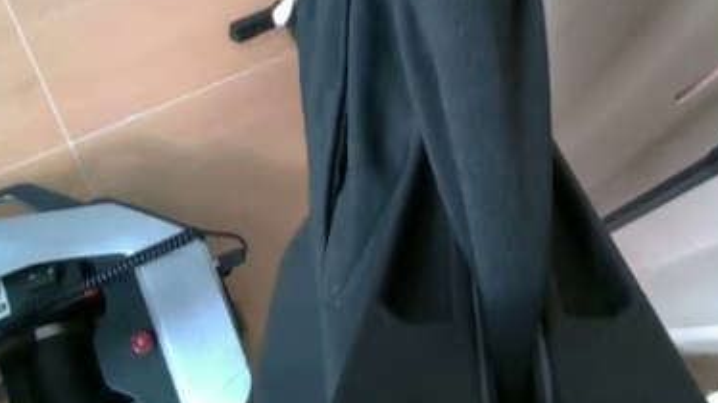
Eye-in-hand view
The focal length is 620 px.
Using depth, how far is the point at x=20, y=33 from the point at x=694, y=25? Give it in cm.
Around 125.2 cm
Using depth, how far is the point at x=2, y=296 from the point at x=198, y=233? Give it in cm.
Around 27.2 cm
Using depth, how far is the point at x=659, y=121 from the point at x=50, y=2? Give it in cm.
Around 122.0 cm
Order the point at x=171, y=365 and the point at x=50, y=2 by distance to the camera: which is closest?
The point at x=171, y=365
